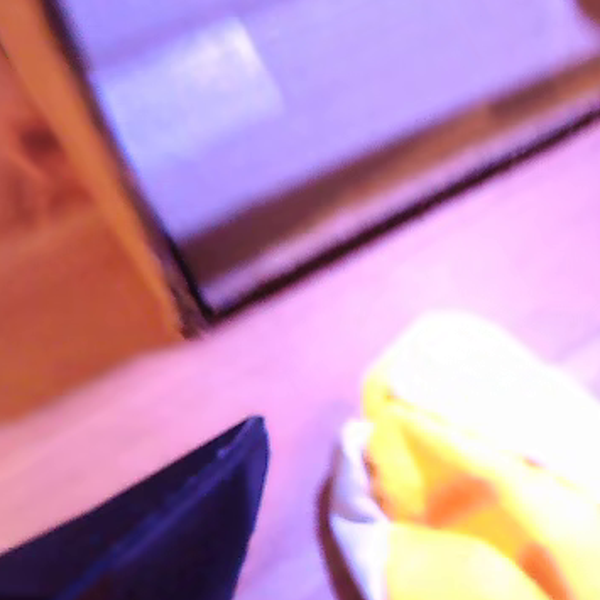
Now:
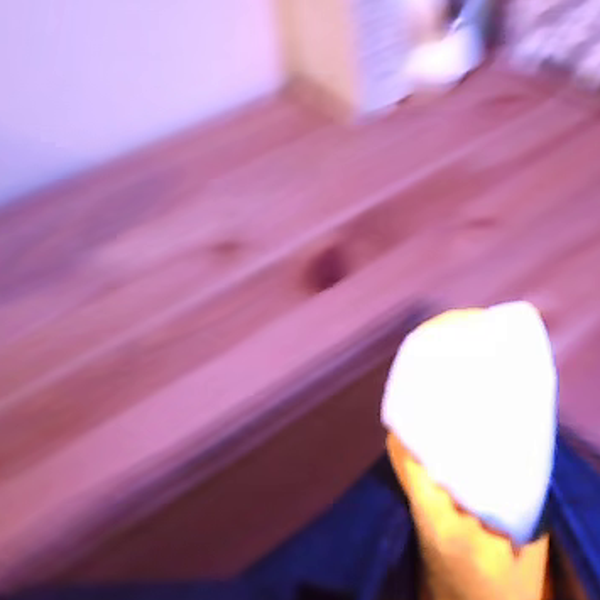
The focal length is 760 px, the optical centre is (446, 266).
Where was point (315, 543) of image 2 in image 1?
on the gripper
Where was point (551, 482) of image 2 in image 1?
on the gripper
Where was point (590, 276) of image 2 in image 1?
out of view
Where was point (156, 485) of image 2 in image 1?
out of view
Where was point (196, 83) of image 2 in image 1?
out of view
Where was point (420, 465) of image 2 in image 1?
moved
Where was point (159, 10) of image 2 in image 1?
out of view
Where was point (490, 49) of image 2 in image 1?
out of view
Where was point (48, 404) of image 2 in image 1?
out of view
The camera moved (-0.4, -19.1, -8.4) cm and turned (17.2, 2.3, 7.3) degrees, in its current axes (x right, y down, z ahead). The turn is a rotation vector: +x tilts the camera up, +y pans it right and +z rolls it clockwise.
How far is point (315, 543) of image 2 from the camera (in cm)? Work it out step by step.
Same point in image 1: it moves with the camera, so can't triangulate
Depth ≈ 8.6 cm
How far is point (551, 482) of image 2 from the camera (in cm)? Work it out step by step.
Same point in image 1: it moves with the camera, so can't triangulate
Depth ≈ 9.8 cm
